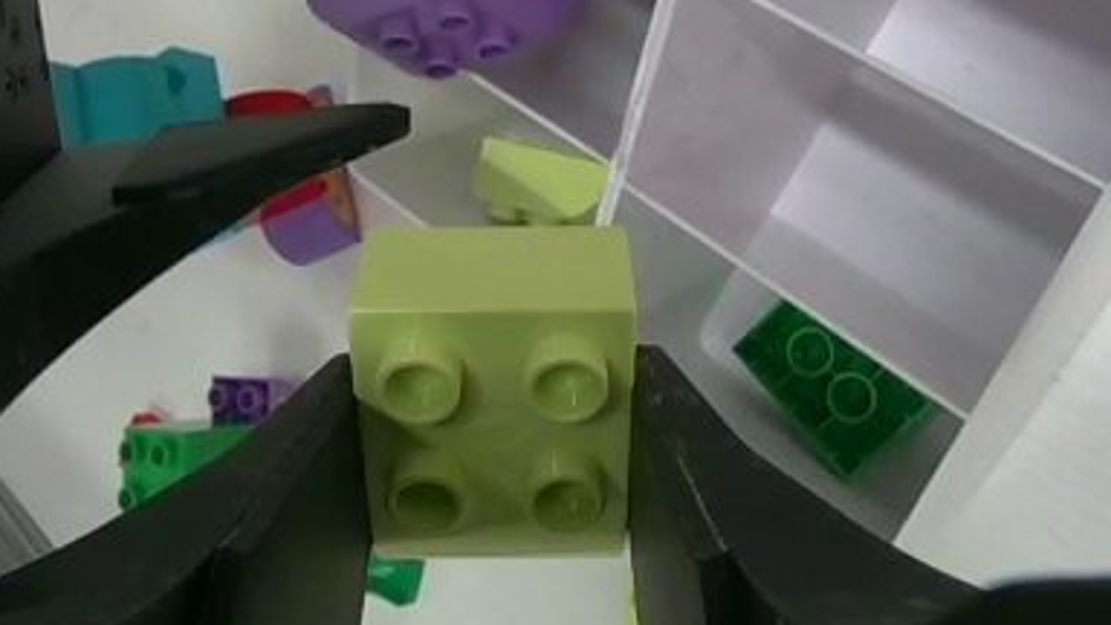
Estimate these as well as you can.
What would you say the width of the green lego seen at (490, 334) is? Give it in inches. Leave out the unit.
1.2
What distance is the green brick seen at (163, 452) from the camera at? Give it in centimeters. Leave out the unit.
37.9
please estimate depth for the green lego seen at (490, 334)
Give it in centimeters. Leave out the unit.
12.7
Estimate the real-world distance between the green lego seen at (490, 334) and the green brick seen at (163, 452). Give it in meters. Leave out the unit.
0.287
